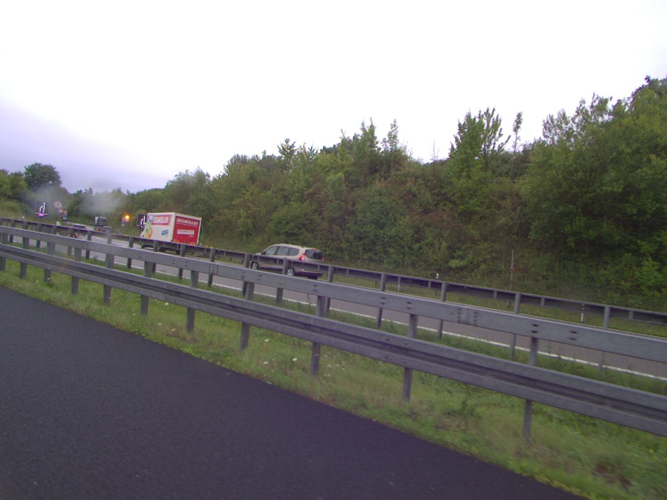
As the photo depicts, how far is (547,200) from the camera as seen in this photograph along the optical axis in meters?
23.5

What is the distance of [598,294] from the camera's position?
21297 mm

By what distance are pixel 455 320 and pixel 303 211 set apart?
109 ft

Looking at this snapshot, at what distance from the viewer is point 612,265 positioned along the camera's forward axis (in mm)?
22641

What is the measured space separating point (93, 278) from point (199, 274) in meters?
2.49

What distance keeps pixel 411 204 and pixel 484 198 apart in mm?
6079

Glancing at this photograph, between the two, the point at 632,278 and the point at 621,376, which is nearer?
the point at 621,376

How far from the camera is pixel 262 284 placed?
19.2 ft

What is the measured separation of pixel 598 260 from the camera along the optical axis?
23.5 meters

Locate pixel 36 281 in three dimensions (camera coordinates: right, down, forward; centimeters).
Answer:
(-751, 76, 1073)

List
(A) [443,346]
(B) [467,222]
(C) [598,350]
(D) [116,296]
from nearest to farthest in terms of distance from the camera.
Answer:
(C) [598,350]
(A) [443,346]
(D) [116,296]
(B) [467,222]

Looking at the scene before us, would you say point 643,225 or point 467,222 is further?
point 467,222

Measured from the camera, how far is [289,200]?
44204 millimetres

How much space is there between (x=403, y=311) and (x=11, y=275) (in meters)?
11.0

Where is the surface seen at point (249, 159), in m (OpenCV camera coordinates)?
(-12.34, -12.82, 61.41)

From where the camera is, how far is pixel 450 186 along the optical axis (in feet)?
110

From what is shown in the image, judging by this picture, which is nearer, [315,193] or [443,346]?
[443,346]

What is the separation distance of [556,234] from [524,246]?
232 cm

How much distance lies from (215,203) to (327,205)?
2106 centimetres

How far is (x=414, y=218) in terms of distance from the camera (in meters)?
30.2

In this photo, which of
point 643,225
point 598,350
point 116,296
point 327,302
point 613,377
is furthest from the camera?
point 643,225

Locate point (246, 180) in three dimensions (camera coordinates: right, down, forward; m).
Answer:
(-11.03, -8.50, 52.96)

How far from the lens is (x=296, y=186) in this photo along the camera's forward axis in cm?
4058
